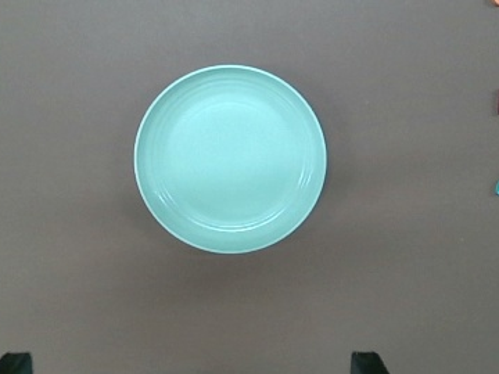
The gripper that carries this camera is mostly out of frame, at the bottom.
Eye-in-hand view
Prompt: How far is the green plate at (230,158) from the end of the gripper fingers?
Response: 411 mm

